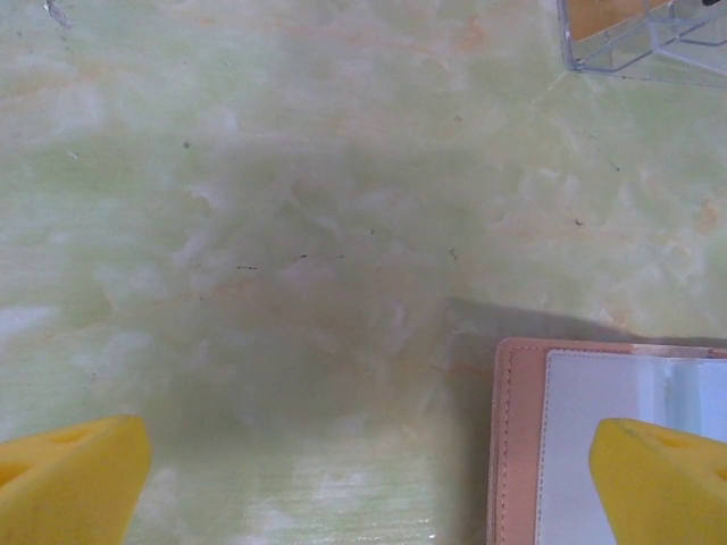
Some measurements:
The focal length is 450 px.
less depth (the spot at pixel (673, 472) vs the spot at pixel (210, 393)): The spot at pixel (673, 472)
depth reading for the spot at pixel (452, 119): 156 millimetres
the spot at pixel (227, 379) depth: 128 millimetres
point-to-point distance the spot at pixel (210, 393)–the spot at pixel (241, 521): 37 millimetres
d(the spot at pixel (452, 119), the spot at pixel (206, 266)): 96 millimetres
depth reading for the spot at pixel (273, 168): 137 millimetres
